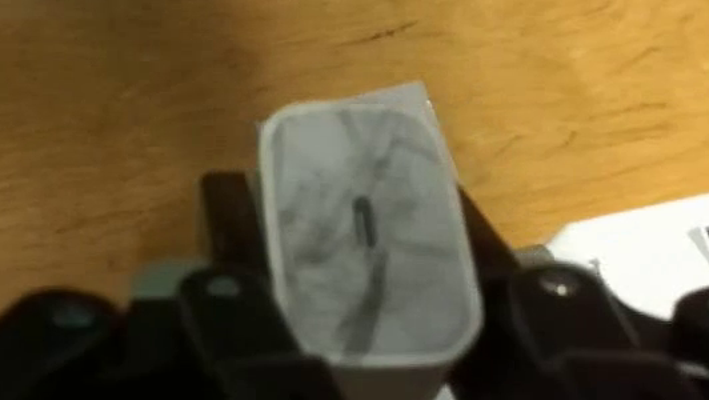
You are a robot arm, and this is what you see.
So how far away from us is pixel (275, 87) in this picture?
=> 0.258 m.
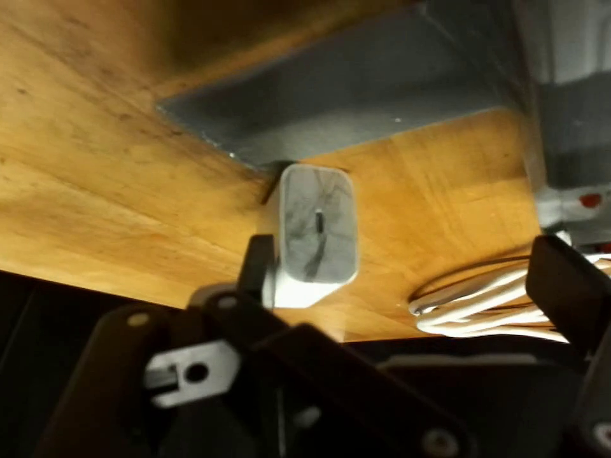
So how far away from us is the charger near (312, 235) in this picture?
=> 0.155 m.
